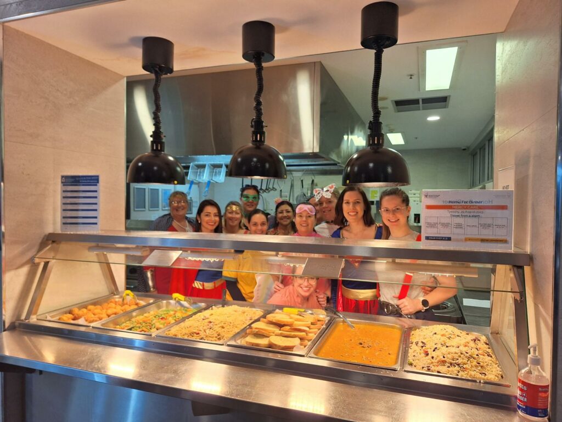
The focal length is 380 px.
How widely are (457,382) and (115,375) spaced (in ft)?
4.06

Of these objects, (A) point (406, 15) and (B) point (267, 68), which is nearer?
(A) point (406, 15)

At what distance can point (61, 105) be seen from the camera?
211cm

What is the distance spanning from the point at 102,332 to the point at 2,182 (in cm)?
88

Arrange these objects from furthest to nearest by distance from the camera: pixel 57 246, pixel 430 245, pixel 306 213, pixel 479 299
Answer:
pixel 306 213 → pixel 479 299 → pixel 57 246 → pixel 430 245

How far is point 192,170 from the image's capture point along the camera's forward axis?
4.25m

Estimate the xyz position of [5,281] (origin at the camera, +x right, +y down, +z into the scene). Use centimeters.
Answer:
(-136, 35, 189)

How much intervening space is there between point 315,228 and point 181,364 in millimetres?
2204

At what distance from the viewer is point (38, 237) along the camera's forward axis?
6.63 feet

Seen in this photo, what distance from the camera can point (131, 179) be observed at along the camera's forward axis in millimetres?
1864

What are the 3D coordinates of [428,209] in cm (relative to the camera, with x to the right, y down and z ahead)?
(55, -1, 142)

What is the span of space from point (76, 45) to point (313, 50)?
125 cm

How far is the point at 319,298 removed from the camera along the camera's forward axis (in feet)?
8.44

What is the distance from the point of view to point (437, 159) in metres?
6.70

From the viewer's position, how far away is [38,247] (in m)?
2.02

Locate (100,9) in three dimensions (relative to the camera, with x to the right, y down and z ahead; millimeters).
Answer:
(-768, -857, 1628)

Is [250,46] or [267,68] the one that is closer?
[250,46]

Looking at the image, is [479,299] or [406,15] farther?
[479,299]

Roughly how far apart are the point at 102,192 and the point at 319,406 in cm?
184

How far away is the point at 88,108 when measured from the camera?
2268mm

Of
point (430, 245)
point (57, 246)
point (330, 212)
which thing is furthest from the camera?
point (330, 212)

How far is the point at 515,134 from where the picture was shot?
153 cm

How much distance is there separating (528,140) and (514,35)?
0.48 metres
